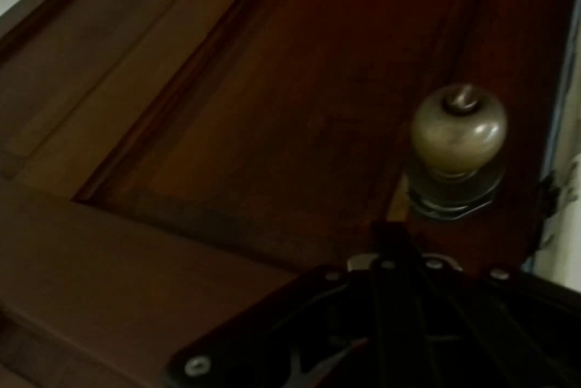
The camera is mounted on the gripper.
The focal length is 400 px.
1. Does the lock have a width smaller than 2 centimeters?
No.
2. right or left: to end up in the horizontal centre of the frame, which way does the lock move?
Left.
3. Which way, right or left, should the brass knob be shifted to be centred horizontally in the image?
Left.
